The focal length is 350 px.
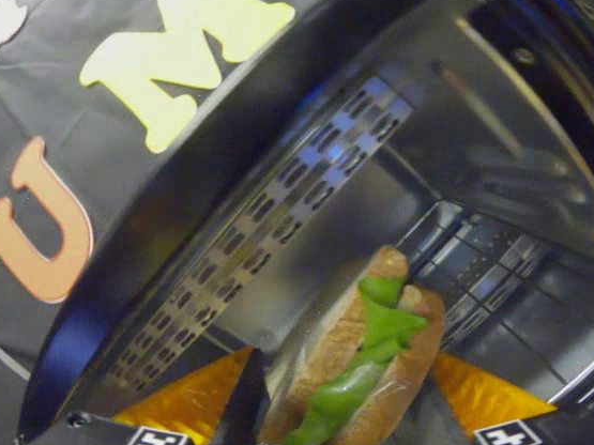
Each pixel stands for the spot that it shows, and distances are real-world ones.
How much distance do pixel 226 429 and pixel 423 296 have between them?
7.4 centimetres

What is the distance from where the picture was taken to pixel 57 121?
54.5 centimetres

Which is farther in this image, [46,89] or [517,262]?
[46,89]

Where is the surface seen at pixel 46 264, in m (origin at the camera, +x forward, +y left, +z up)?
(0.599, 0.544, -0.107)

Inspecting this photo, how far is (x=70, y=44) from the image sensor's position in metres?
0.511

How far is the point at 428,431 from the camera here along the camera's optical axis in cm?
7.5

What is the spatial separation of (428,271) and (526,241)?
3.51 inches

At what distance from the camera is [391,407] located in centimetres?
8.4

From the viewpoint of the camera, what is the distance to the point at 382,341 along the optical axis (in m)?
0.093

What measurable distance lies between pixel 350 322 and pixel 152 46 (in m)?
0.651

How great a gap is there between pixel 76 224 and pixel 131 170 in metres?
0.177

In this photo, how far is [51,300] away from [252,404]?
29.66 inches

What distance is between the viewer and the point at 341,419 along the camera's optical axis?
0.286 feet

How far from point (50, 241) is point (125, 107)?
351mm

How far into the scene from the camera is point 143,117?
0.552m

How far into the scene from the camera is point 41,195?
570 millimetres

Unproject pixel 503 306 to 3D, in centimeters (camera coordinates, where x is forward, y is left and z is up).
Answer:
(17.2, -12.0, -5.7)

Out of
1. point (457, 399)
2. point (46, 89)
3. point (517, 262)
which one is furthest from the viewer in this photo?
point (46, 89)

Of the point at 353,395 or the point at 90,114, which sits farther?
the point at 90,114

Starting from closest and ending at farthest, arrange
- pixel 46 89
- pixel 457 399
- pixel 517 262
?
pixel 457 399 → pixel 517 262 → pixel 46 89

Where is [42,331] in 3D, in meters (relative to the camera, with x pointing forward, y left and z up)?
(0.630, 0.624, -0.303)

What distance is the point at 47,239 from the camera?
1.935 ft
